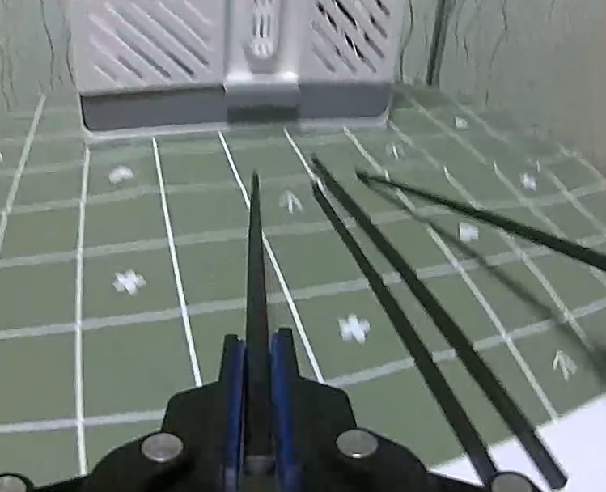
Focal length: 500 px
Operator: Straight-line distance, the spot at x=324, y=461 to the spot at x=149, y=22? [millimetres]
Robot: The distance is about 296 millimetres.
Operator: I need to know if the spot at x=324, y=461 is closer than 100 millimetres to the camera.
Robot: yes
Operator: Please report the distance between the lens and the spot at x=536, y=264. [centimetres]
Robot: Somewhere near 27.3 centimetres.
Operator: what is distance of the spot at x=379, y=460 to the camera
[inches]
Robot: About 2.8 inches from the camera.
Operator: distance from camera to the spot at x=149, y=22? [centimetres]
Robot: Roughly 28.7 centimetres.
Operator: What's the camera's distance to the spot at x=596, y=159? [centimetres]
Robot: Roughly 83.0 centimetres from the viewpoint.
